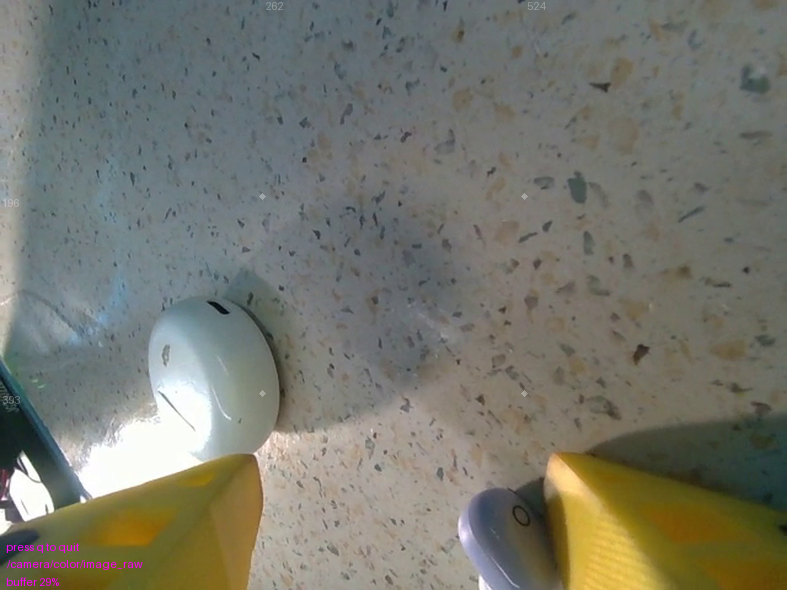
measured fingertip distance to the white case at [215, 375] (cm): 5.9
